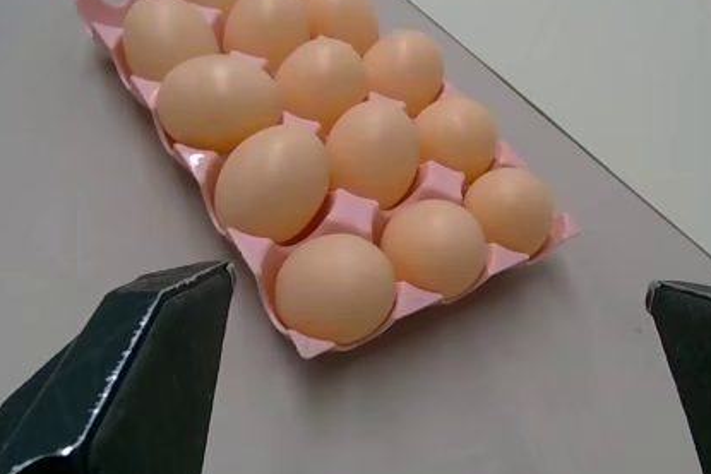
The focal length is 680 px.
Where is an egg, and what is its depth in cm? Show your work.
Pixel: (334, 284)
Opposite edges: (274, 289), (394, 289)
Apparent size = 394 - 274 = 120 px
True size ≈ 4.2 cm
Distance from the camera = focal length × true size / apparent size = 680 × 4.2 / 120 = 23.8 cm
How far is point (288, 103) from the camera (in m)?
0.293
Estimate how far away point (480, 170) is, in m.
0.304
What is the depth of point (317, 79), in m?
0.295
